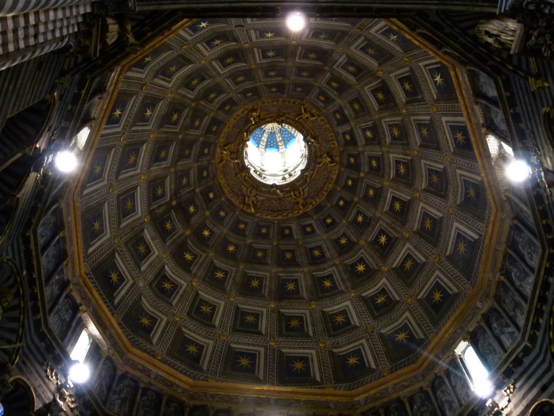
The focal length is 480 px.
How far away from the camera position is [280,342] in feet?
88.4

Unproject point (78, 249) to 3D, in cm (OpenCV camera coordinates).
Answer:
(-860, 179, 2070)

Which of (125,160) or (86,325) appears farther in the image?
(125,160)

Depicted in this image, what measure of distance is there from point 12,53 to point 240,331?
20636 millimetres

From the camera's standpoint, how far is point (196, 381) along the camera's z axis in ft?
75.7

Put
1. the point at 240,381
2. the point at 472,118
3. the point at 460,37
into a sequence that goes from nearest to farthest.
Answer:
the point at 460,37 → the point at 472,118 → the point at 240,381

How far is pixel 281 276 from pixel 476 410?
14010 mm

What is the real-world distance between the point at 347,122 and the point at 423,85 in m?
6.66

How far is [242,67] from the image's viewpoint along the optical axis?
1024 inches

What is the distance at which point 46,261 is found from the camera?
18156 millimetres

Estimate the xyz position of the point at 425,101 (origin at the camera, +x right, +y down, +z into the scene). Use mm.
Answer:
(7426, -5343, 23875)

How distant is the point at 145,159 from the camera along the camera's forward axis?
85.3ft

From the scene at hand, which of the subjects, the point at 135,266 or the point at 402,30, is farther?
the point at 135,266

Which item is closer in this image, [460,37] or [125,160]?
[460,37]

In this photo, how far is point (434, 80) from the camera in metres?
22.3

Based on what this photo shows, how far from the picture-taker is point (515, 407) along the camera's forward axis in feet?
55.1

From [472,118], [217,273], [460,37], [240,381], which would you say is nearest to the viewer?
[460,37]

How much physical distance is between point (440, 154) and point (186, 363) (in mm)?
16873

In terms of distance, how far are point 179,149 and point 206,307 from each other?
933 cm

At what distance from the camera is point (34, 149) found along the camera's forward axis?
540 inches

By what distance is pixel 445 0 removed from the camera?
43.4 ft

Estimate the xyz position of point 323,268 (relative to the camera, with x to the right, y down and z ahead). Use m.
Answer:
(2.89, 3.80, 29.78)

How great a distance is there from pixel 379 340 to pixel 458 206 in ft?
26.9
